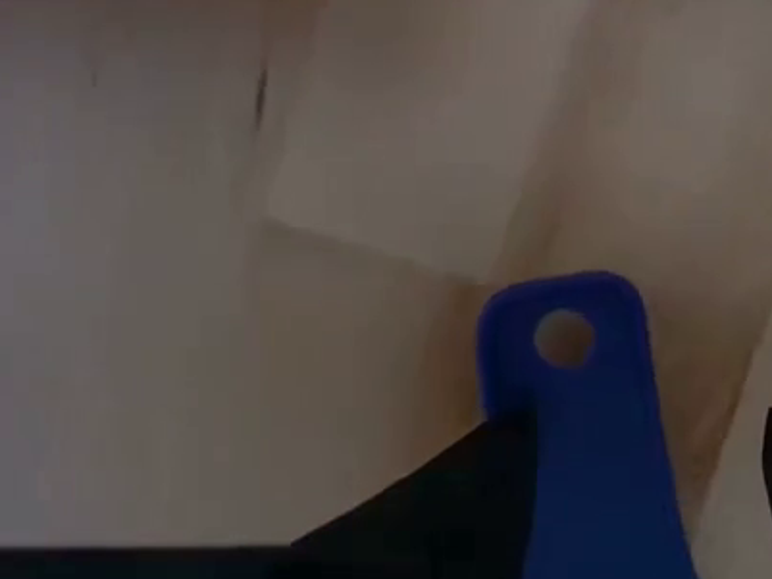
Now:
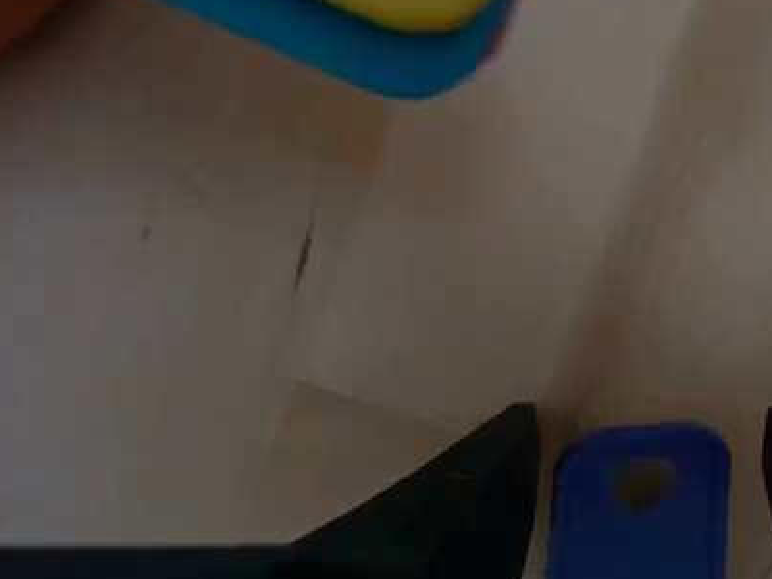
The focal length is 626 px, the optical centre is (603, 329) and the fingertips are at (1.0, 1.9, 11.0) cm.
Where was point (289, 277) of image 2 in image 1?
[249, 120]
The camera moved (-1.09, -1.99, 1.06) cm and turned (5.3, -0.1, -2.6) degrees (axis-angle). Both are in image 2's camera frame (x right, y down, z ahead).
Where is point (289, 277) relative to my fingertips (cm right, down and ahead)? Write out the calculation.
In image 1: (249, 120)
Lens distortion: small
Corrected for the turn = (249, 120) rotated by (-5.3, 0.1, 2.6) degrees = (268, 168)
Disparity in y = 168 - 277 = -109 px
Pixels from centre = 168 - 329 = -161 px
Depth = (focal length * move down - pixels from centre * move ahead) / disparity = (626 * (-1.99) - (-161) * 1.06) / (-109) = (-1245.74 - (-170.66)) / (-109) = -1075.08 / (-109) = 9.9 cm
Right of the camera = (x - centre x) * depth / focal length = (289 - 603) * 9.9 / 626 = -5.0 cm
Down from the camera = (y - centre y) * depth / focal length = (277 - 329) * 9.9 / 626 = -0.8 cm
Offset = (right, down, depth) - fingertips = (-5.0, -0.8, 9.9) - (1.0, 1.9, 11.0) = (-6.0, -2.7, -1.1) cm
Between the fingers? no
